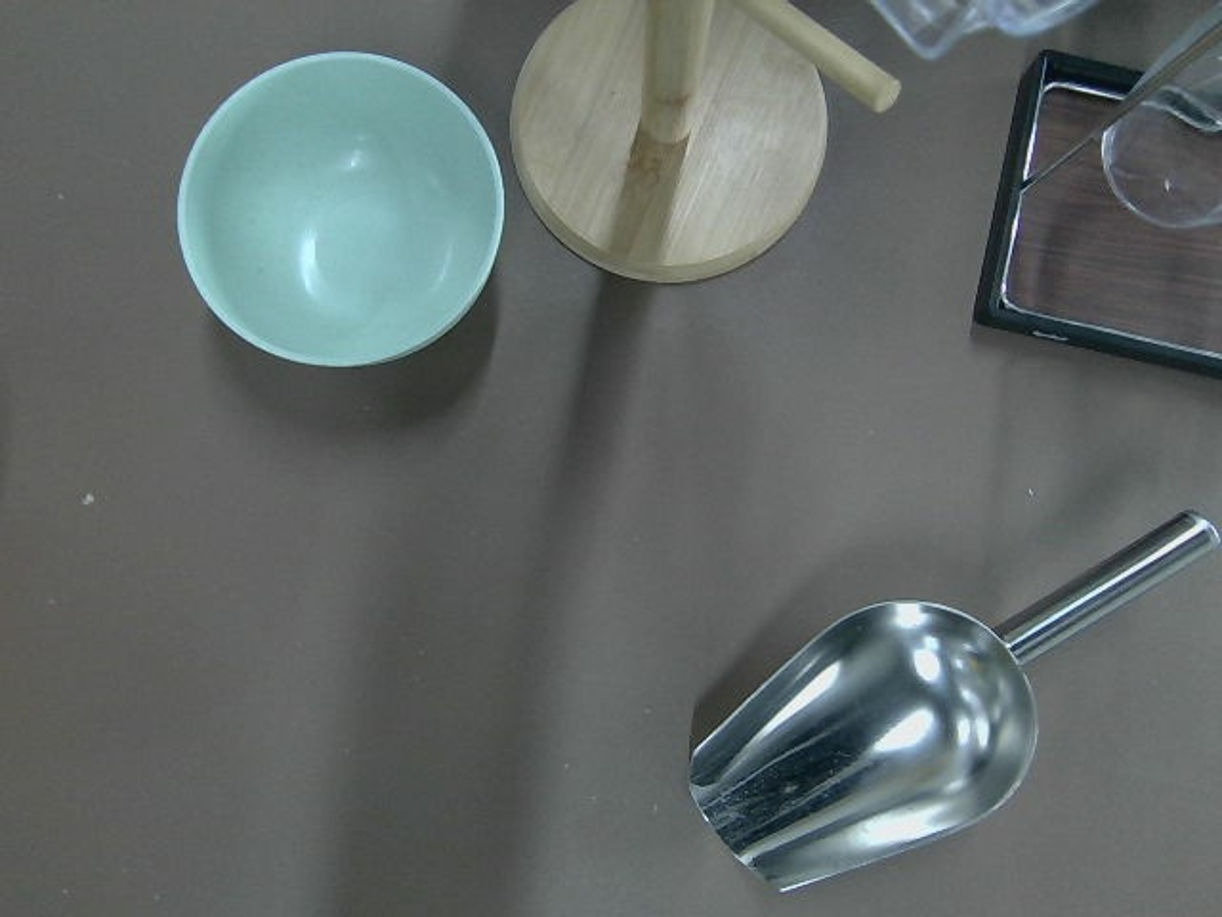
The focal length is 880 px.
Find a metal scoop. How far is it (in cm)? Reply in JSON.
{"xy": [888, 736], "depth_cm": 37.4}
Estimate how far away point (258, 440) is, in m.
0.412
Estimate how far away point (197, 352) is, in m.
0.416
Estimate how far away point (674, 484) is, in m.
0.411
